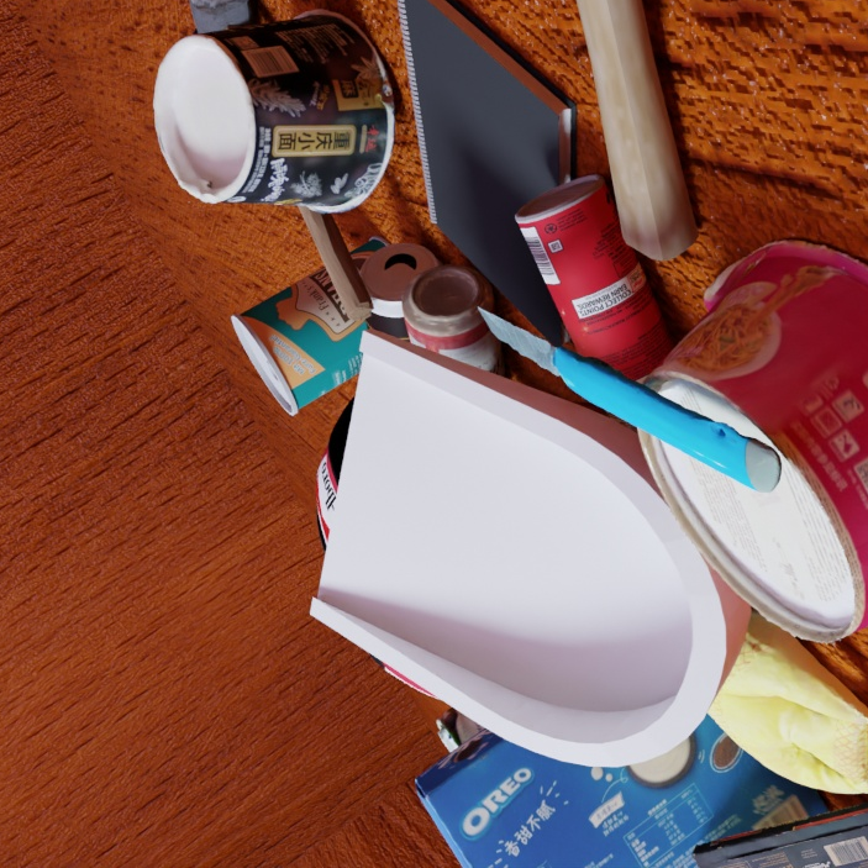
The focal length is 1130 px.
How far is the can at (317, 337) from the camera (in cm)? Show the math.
Edges: (232, 327), (386, 242)
Physical size ≈ 15.4 cm
Apparent size = √((386 − 232)² + (327 − 242)²) = 176 px
Distance from the camera = focal length × physical size / apparent size = 1130 × 15.4 / 176 = 98.9 cm
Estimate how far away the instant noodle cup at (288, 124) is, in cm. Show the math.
Edges: (152, 108), (394, 108)
Physical size ≈ 16.2 cm
Apparent size = 394 − 152 = 242 px
Distance from the camera = focal length × physical size / apparent size = 1130 × 16.2 / 242 = 75.6 cm
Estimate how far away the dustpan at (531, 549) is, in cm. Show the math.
Edges: (336, 494), (741, 643)
Physical size ≈ 23.9 cm
Apparent size = √((741 − 336)² + (643 − 494)²) = 432 px
Distance from the camera = focal length × physical size / apparent size = 1130 × 23.9 / 432 = 62.5 cm
